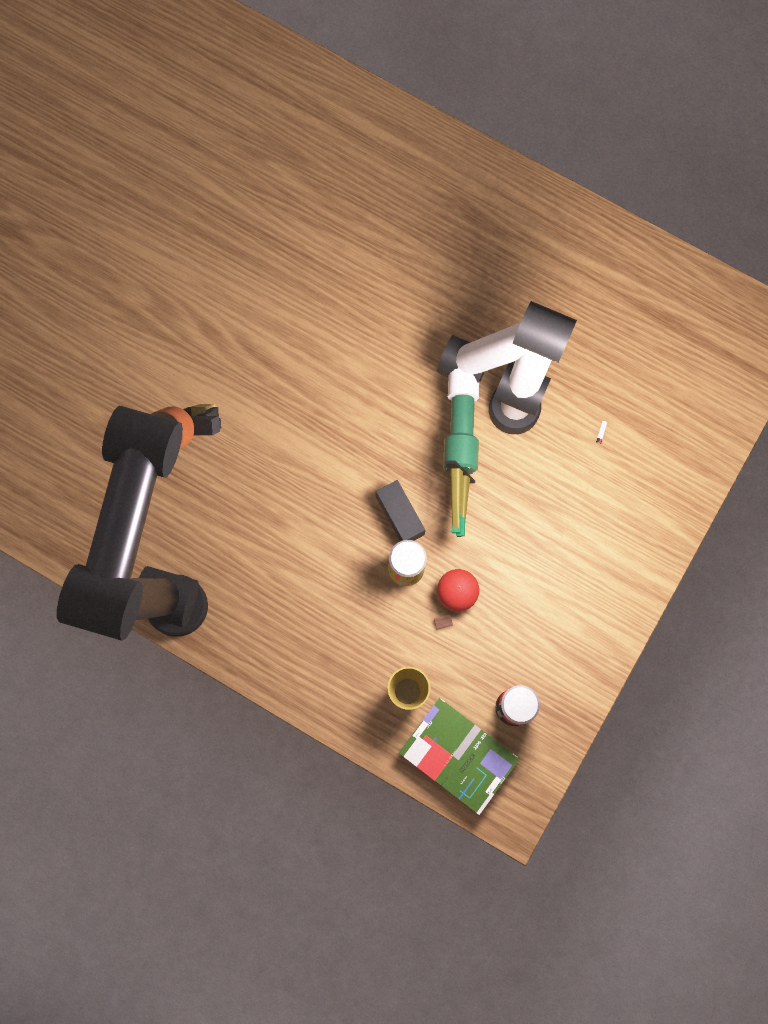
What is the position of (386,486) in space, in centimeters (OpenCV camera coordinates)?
(0.5, -4.7, 226.6)

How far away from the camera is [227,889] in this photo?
9.285ft

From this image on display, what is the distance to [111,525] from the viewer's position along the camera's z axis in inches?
67.98

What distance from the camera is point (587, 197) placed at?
243.9cm

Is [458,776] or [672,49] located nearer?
[458,776]

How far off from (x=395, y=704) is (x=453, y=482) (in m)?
0.403

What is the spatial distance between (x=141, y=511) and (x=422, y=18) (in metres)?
2.048

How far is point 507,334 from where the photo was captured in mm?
2059

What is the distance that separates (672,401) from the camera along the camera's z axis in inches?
92.79

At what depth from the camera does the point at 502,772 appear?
2.184m

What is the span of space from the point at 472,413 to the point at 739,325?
0.570m

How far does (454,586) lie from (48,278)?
3.242ft

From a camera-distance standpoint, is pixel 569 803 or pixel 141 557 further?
pixel 569 803

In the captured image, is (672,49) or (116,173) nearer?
(116,173)

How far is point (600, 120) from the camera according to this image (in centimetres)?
321.5

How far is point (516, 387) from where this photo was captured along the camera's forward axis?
2158mm

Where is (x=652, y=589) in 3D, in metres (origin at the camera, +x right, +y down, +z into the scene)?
(0.494, 0.143, 2.285)
